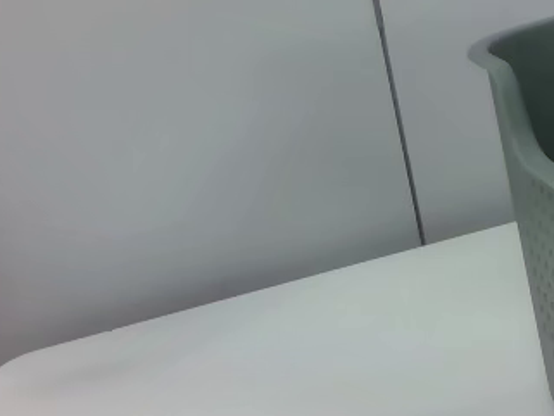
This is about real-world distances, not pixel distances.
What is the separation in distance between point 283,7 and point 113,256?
224mm

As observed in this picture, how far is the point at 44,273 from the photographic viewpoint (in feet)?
2.584

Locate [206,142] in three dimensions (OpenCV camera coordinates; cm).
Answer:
(-5.2, -4.8, 77.1)

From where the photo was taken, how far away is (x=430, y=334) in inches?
25.26

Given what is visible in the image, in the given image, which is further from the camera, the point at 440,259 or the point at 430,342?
the point at 440,259

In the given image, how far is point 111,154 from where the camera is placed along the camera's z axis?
30.14 inches

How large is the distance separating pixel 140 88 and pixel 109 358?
0.190 meters

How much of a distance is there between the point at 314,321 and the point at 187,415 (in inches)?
4.59

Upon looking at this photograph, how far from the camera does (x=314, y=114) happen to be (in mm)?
774

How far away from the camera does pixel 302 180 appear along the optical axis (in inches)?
31.05

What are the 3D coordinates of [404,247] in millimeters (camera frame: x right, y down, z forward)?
(100, 31, 814)

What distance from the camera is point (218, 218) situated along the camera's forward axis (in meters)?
0.790

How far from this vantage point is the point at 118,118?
75.8cm

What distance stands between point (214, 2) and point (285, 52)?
0.202 feet

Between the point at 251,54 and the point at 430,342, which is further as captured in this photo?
the point at 251,54

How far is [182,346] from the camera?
2.337ft

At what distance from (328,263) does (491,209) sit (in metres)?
0.135

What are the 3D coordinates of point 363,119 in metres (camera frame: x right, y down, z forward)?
(0.065, -0.066, 0.779)

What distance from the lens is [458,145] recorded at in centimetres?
79.4

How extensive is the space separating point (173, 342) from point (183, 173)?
0.129 m

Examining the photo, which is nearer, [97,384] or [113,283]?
[97,384]
